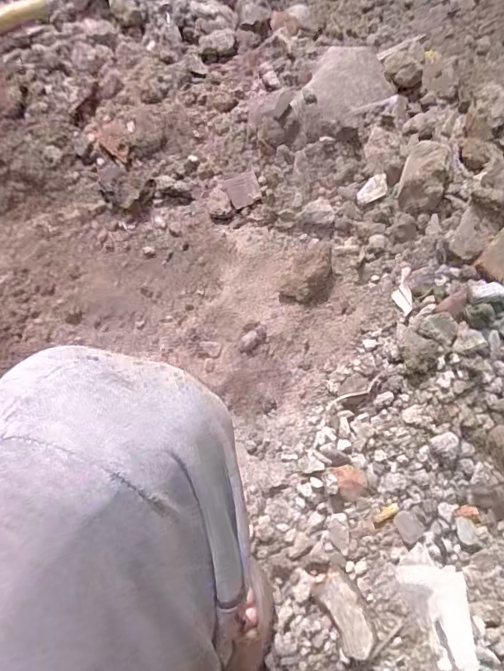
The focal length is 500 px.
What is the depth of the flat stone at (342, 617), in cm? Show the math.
Edge pixels: (325, 574), (369, 659)
True span ~ 9.2 cm
Span in pixels = sqrt((369 - 325)**2 + (659 - 574)**2) = 96 px
Depth = focal length * true span / span in pixels = 500 * 9.2 / 96 = 47.9 cm
